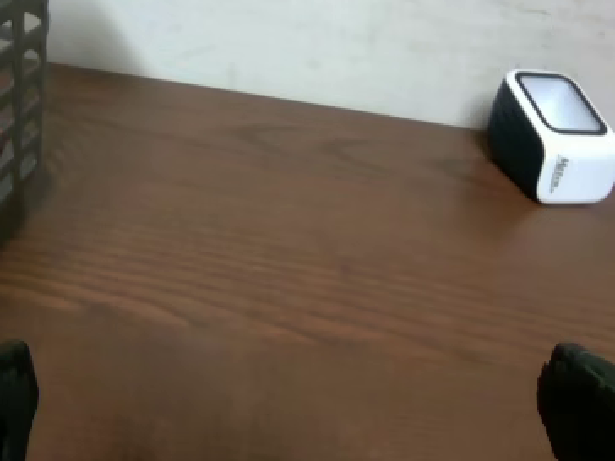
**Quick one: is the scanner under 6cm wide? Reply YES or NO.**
NO

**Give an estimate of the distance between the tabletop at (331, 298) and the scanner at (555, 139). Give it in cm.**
25.4cm

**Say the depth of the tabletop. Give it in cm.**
35.0cm

